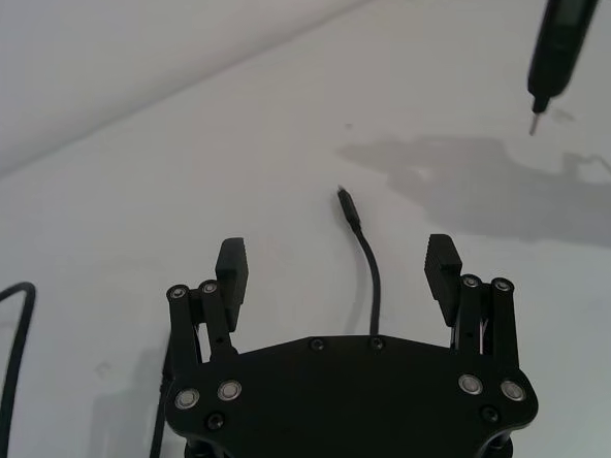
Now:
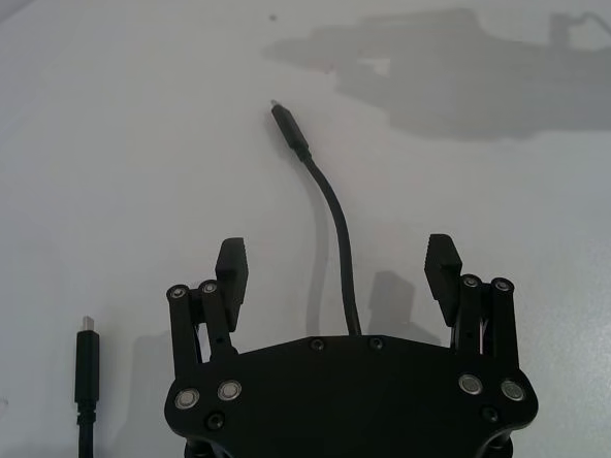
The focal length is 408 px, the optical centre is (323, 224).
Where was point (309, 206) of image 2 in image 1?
[354, 269]
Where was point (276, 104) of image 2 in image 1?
[341, 189]
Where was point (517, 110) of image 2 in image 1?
[528, 221]
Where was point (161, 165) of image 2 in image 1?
[247, 222]
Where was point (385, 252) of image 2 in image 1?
[408, 312]
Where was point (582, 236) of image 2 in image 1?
[569, 325]
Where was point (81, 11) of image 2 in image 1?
[208, 106]
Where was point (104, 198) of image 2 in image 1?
[201, 239]
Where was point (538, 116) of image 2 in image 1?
[544, 227]
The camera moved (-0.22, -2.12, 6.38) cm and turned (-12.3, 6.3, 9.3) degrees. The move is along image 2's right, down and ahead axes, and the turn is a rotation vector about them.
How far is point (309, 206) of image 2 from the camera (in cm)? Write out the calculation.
In image 1: (354, 269)
Lens distortion: small
Without the rotation = (354, 269) rotated by (12.3, -6.3, -9.3) degrees = (309, 179)
Parallax in y = 179 - 206 = -27 px
Pixels from centre = 179 - 224 = -45 px
Depth = (focal length * move down - pixels from centre * move ahead) / parallax = (408 * (-2.12) - (-45) * 6.38) / (-27) = (-864.96 - (-287.1)) / (-27) = -577.86 / (-27) = 21.4 cm
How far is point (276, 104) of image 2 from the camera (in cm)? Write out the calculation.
In image 1: (341, 189)
Lens distortion: small
Without the rotation = (341, 189) rotated by (12.3, -6.3, -9.3) degrees = (282, 99)
Parallax in x = 282 - 276 = 6 px, too small to triangulate
Depth ≈ 24.0 cm
